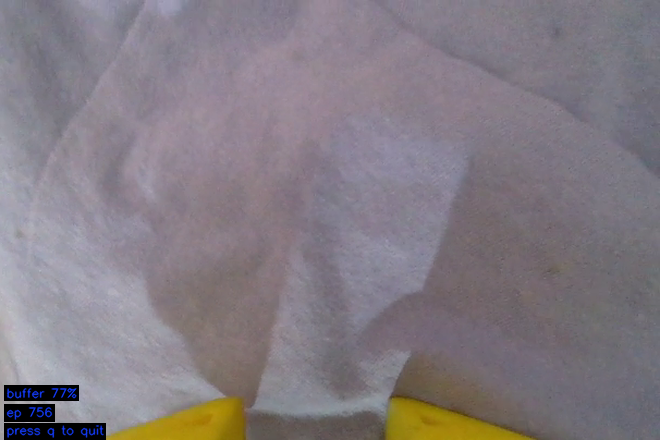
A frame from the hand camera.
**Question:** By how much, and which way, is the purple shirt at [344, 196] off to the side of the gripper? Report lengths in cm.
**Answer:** 0.6 right

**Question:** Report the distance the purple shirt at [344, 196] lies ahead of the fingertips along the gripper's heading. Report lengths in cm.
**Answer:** 2.4

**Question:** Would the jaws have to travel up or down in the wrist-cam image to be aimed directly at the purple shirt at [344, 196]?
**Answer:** up

